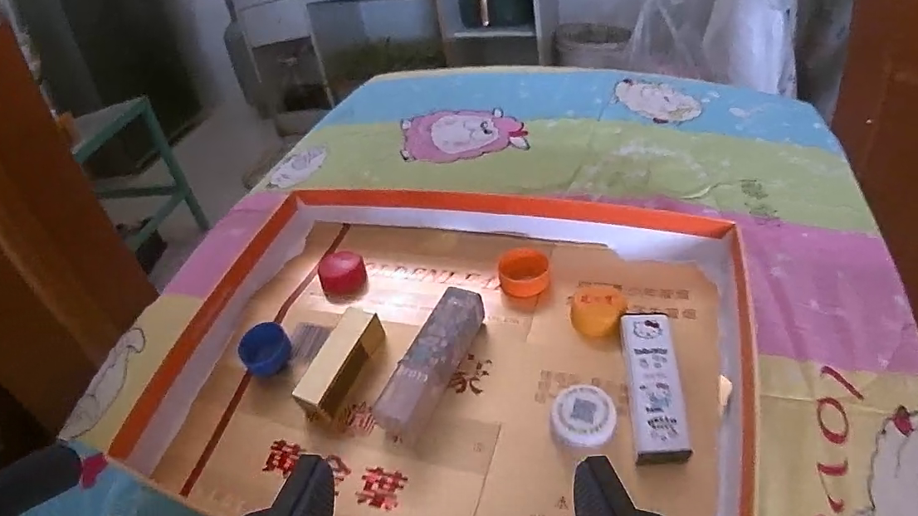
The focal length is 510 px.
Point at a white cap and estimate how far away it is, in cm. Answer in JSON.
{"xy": [584, 410], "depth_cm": 21.8}
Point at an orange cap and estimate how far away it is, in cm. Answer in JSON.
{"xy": [524, 271], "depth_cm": 29.9}
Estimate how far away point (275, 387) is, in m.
0.27
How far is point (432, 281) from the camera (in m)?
0.31
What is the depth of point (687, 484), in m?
0.20
